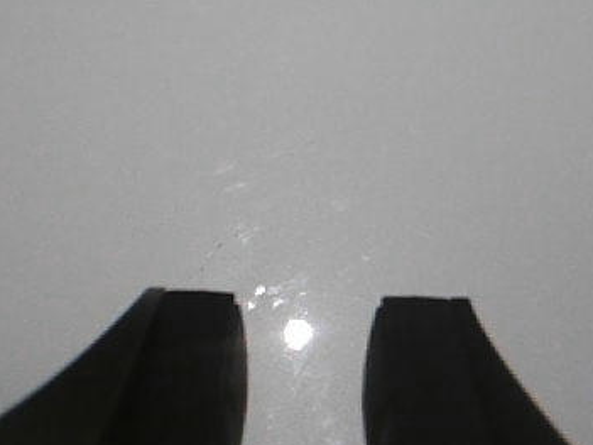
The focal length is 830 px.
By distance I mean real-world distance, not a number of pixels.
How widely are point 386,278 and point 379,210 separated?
0.150 ft

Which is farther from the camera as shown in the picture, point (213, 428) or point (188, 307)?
point (188, 307)

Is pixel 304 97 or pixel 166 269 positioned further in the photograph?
pixel 304 97

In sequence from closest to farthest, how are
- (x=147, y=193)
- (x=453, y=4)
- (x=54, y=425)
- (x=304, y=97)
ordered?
(x=54, y=425)
(x=147, y=193)
(x=304, y=97)
(x=453, y=4)

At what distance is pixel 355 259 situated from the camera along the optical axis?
0.456 metres

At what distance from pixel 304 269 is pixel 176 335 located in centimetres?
34.9

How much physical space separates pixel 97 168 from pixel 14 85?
108mm

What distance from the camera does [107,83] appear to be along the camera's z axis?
0.562 meters

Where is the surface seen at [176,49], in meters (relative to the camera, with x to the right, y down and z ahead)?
(-0.084, -0.121, 0.577)

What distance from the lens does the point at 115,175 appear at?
512 mm

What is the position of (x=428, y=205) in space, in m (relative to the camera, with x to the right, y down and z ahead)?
(0.075, -0.010, 0.473)

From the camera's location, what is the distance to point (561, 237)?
1.479 ft

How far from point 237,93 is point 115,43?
0.109 m

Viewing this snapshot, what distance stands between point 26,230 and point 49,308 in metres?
0.060

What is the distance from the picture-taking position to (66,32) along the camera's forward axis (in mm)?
600

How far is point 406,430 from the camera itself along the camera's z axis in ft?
0.288

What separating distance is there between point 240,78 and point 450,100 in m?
0.140

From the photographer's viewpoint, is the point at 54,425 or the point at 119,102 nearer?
the point at 54,425

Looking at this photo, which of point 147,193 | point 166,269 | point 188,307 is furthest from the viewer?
point 147,193

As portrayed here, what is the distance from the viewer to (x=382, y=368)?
0.101 meters

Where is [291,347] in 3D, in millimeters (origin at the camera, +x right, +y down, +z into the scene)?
(-3, 63, 428)

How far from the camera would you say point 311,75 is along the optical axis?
21.55 inches

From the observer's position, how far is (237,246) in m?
0.470
